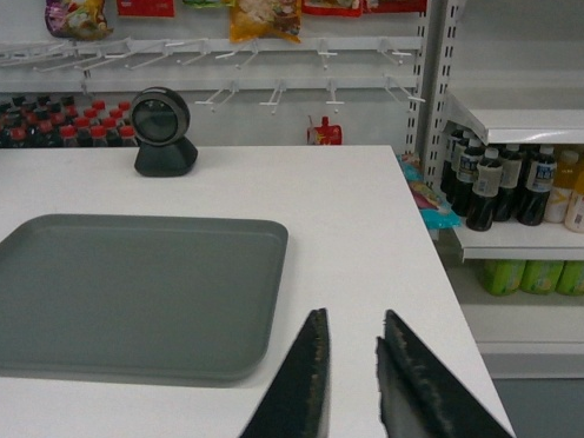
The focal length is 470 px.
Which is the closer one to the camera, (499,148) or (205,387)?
(205,387)

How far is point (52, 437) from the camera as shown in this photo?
362 mm

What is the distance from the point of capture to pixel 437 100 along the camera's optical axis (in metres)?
1.278

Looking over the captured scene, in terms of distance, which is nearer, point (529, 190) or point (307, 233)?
point (307, 233)

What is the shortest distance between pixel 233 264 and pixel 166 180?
0.266 m

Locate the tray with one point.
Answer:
(95, 291)

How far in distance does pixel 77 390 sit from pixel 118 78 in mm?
1046

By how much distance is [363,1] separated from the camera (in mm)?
1135

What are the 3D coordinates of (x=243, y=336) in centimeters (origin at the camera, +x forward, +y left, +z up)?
(44.3, 4.6, -11.0)

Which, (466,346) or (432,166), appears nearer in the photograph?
(466,346)

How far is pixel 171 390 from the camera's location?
1.299 feet

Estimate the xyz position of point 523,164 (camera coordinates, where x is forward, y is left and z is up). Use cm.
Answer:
(114.4, -57.2, 13.6)

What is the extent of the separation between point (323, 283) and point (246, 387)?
0.528 feet

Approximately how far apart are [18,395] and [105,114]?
0.960 meters

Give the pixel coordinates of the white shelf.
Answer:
(562, 115)

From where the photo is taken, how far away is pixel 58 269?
0.547 meters

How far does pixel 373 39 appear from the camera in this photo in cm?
119.7

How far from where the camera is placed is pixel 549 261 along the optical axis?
1.249 meters

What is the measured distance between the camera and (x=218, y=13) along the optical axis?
3.862 ft
